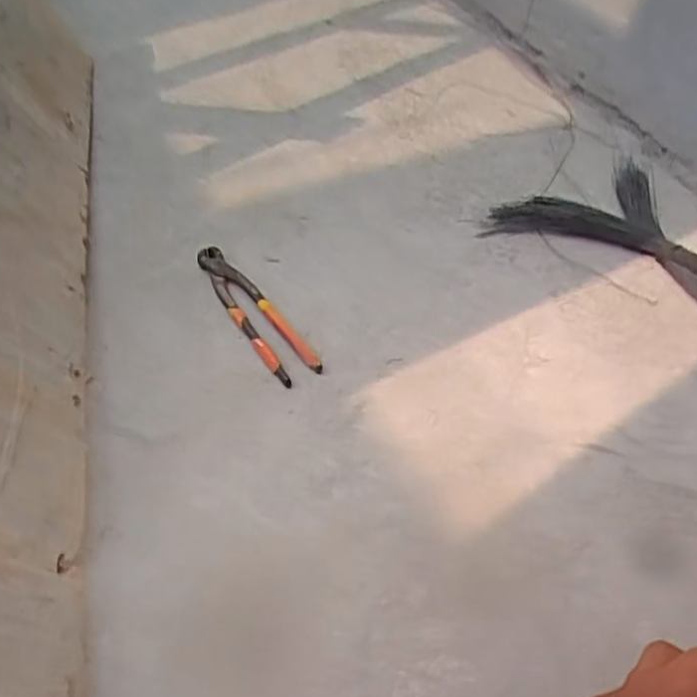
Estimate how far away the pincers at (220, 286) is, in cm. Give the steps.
Edges: (210, 245), (318, 374)
Real size ≈ 18.2 cm
Size in the image = √((318 - 210)² + (374 - 245)²) = 168 px
Focal length ≈ 670 px
Distance = focal length · real size / size in the image = 670 · 18.2 / 168 = 72.6 cm
